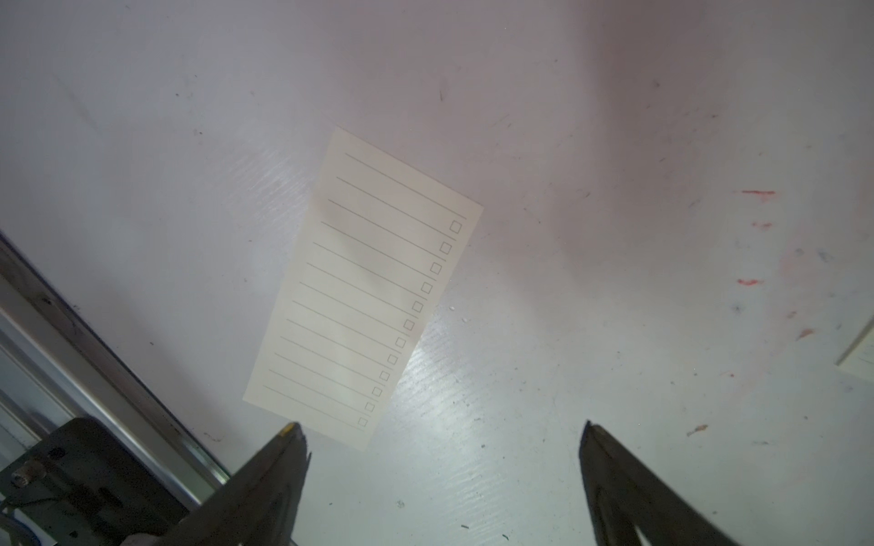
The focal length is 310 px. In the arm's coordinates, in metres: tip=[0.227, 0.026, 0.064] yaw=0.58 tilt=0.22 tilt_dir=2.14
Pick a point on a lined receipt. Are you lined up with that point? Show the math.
Lined receipt: pixel (387, 230)
Where the gripper would land: (438, 347)
Gap right in the image ≈ -0.022 m
Gap up in the image ≈ 0.054 m
Image right, in the arm's axes = (cos(yaw), sin(yaw)) = (cos(0.58), sin(0.58)) = (0.836, 0.548)
Image up, in the arm's axes = (-sin(yaw), cos(yaw)) = (-0.548, 0.836)
Move = gap right · image right + gap up · image up = -0.022 · (0.836, 0.548) + 0.054 · (-0.548, 0.836) = (-0.048, 0.033) m
Target = tip + move = (0.227, 0.026) + (-0.048, 0.033) = (0.179, 0.059) m
Distance to move = √((-0.048)² + 0.033²) = 0.058 m
Lined up (within 0.02 m)? 0.058 ≥ 0.02, so no
